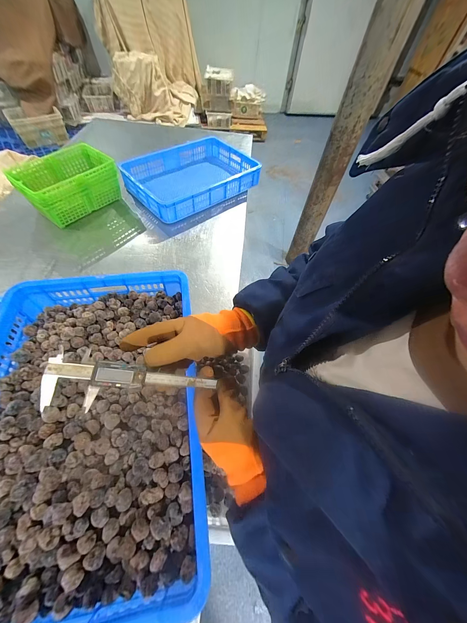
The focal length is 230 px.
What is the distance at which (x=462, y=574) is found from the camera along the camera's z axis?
0.281 feet

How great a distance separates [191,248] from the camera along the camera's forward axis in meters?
0.92

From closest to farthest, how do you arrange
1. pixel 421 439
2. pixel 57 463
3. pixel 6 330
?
pixel 421 439 < pixel 57 463 < pixel 6 330

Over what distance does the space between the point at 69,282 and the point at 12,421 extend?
0.30 metres

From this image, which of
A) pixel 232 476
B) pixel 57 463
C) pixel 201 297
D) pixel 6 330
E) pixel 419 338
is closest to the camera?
pixel 419 338

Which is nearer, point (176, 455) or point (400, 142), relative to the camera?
point (400, 142)

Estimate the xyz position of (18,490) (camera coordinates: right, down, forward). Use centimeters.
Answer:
(-33.7, 28.1, 35.7)

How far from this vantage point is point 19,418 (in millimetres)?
421

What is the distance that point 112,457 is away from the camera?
40.6cm

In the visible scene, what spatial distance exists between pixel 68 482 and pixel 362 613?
17.91 inches

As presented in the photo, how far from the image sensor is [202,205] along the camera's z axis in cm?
105.2

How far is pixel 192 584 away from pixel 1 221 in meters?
1.28

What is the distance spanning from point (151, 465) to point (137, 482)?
37mm

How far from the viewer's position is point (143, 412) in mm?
454

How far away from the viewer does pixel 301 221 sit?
1.65 meters

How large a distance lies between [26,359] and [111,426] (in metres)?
0.24

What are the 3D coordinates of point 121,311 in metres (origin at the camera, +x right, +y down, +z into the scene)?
(-0.274, -0.001, 0.555)

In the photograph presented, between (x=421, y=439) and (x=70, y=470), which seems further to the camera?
(x=70, y=470)

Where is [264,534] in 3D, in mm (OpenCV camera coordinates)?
(32, 229, 234)

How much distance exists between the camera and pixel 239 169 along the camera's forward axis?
1.24 m

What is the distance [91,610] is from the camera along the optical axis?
0.31 m

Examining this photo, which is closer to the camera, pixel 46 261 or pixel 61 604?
pixel 61 604

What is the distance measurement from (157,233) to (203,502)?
3.008 ft
